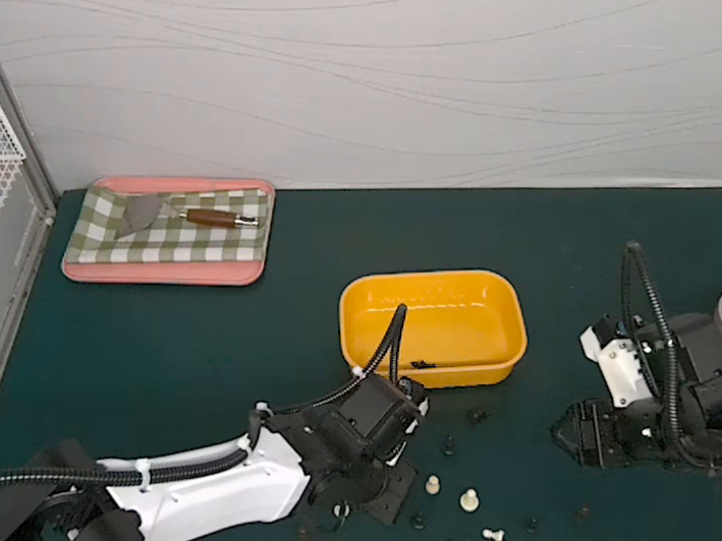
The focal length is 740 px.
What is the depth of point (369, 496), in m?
0.747
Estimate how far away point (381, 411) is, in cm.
68.6
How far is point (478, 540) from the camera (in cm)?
87.8
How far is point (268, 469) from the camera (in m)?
0.585
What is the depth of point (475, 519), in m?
0.882
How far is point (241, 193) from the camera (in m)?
1.233
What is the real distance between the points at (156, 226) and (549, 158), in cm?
64.2
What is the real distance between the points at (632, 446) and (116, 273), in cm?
78.3
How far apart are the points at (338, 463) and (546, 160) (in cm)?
74.7
